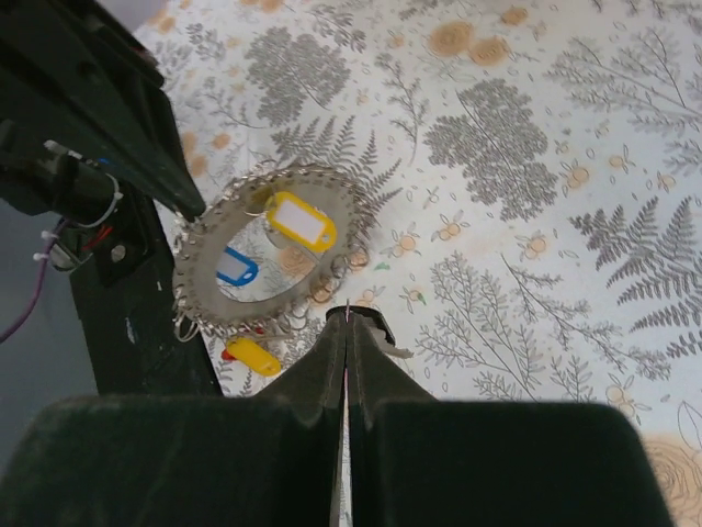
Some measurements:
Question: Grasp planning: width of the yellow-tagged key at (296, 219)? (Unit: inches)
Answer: 0.9 inches

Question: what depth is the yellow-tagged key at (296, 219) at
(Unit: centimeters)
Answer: 25.1 centimeters

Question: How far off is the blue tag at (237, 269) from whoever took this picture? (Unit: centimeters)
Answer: 27.6 centimeters

